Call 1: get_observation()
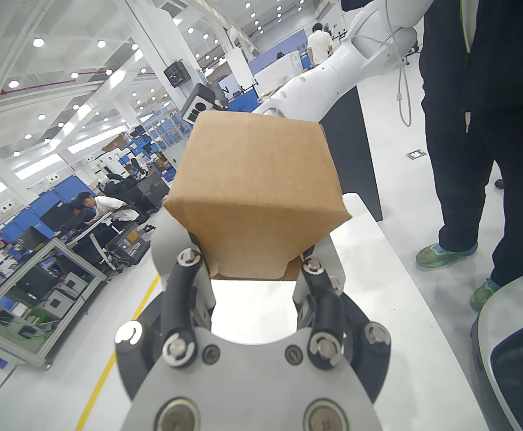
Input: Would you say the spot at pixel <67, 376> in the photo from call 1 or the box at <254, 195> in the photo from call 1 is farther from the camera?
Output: The spot at pixel <67, 376> in the photo from call 1.
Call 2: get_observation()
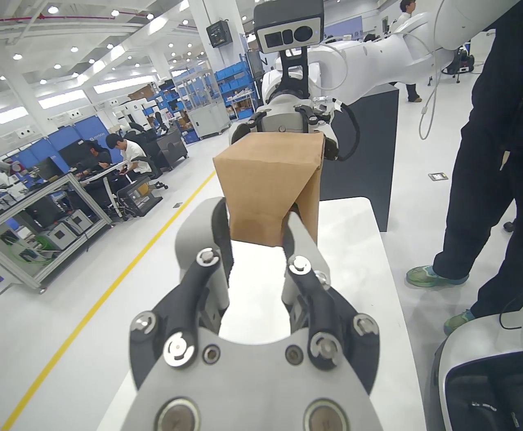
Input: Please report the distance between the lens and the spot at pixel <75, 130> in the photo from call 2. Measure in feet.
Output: 18.0 ft.
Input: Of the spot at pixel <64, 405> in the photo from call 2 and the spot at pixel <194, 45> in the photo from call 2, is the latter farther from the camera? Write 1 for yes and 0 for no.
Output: 1
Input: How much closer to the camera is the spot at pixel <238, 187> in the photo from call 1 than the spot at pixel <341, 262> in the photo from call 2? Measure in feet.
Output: 1.4 ft.
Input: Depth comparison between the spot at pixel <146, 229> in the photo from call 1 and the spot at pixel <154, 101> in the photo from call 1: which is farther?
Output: The spot at pixel <154, 101> in the photo from call 1.
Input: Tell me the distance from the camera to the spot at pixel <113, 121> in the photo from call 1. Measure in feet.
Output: 21.0 ft.
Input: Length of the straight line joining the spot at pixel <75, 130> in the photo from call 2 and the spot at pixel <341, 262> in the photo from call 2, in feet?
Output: 26.2 ft.
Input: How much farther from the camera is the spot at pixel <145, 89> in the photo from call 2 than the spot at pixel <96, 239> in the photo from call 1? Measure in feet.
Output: 10.9 ft.
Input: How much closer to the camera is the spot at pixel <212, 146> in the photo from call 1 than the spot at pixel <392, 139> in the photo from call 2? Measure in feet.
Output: 2.8 ft.
